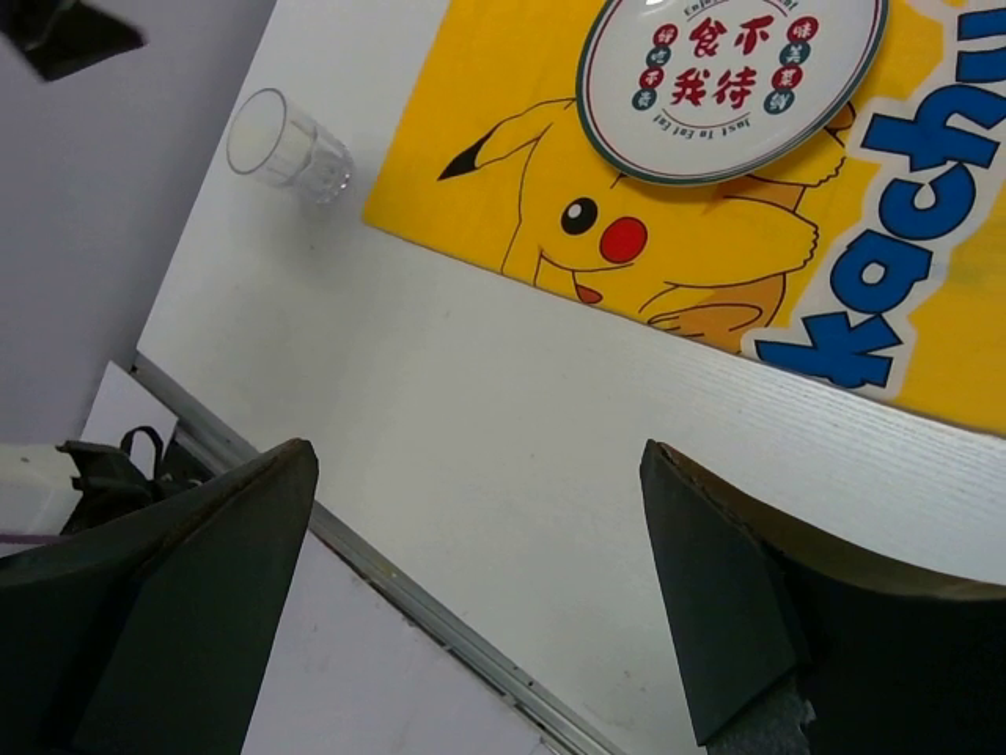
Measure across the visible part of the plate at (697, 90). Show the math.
Actual size ≈ 18.5 cm
Edge pixels: (577, 92), (852, 92)
Apparent size = 852 - 577 = 275 px
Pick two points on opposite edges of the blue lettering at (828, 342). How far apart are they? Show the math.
Actual size ≈ 3.9 cm
Edge pixels: (824, 378), (832, 313)
Apparent size = sqrt((832 - 824)^2 + (378 - 313)^2) = 65 px
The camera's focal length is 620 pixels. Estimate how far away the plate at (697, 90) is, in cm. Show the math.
Distance from the camera = focal length * actual size / apparent size = 620 * 18.5 / 275 = 41.7 cm
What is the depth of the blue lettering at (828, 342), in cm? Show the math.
Distance from the camera = focal length * actual size / apparent size = 620 * 3.9 / 65 = 37.2 cm
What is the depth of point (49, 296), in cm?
72.5
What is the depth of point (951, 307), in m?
0.33
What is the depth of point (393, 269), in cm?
55.9
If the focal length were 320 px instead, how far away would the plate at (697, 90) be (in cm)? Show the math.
Distance from the camera = focal length * actual size / apparent size = 320 * 18.5 / 275 = 21.5 cm
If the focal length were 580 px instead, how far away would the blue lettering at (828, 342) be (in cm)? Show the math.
Distance from the camera = focal length * actual size / apparent size = 580 * 3.9 / 65 = 34.8 cm
